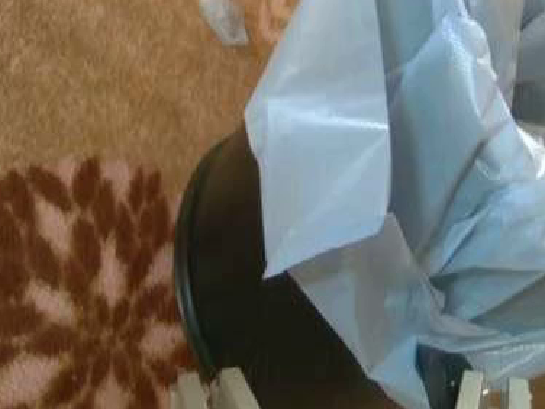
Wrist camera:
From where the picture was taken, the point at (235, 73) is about 0.479 metres away.
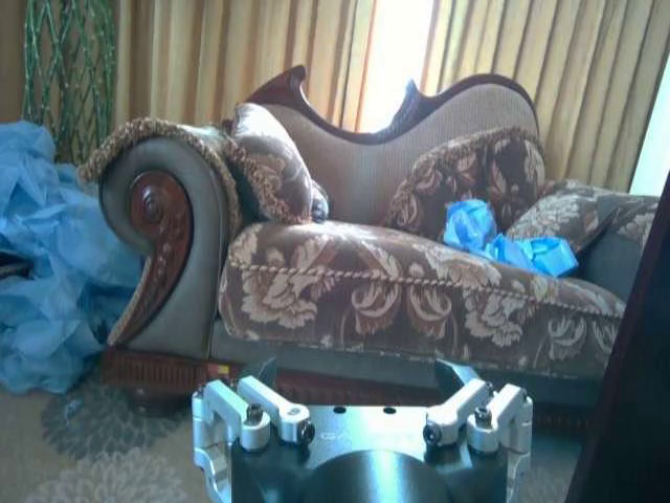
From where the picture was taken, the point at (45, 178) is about 1.151 metres away.
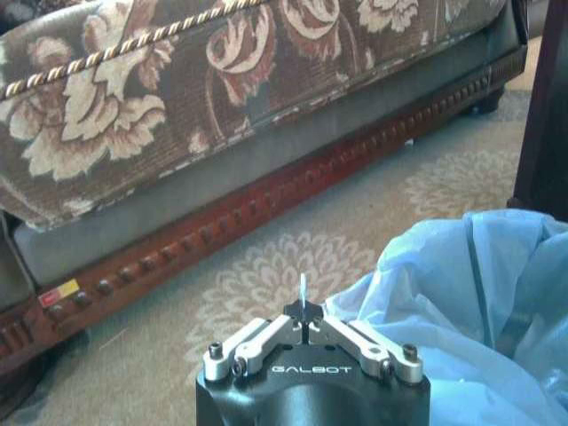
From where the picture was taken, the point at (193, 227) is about 0.605 metres away.
